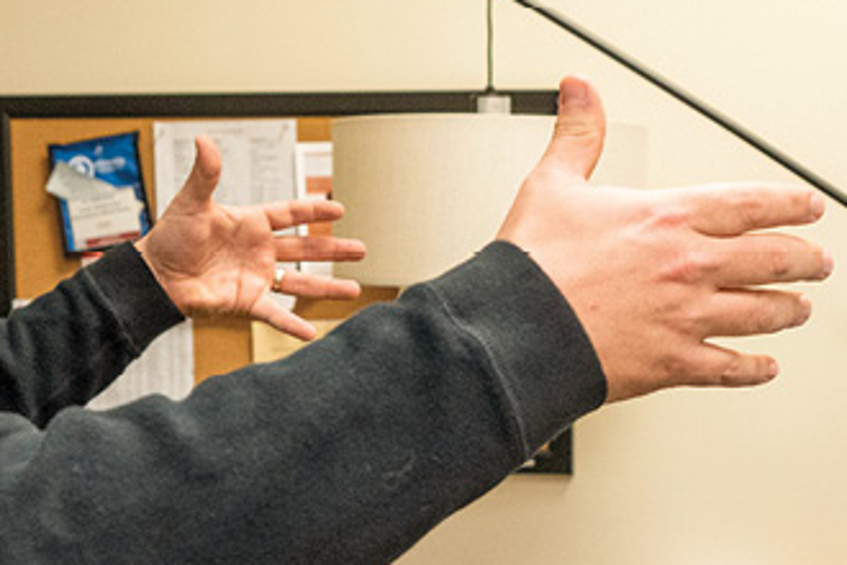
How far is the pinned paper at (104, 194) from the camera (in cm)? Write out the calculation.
Endpoints: (86, 139), (106, 249)
Actual span ≈ 17.9 cm
Span in the image = √((106 − 86)² + (249 − 139)²) = 112 px
Focal length ≈ 1590 px
Distance = focal length × actual span ÷ span in the image = 1590 × 17.9 ÷ 112 = 254.1 cm
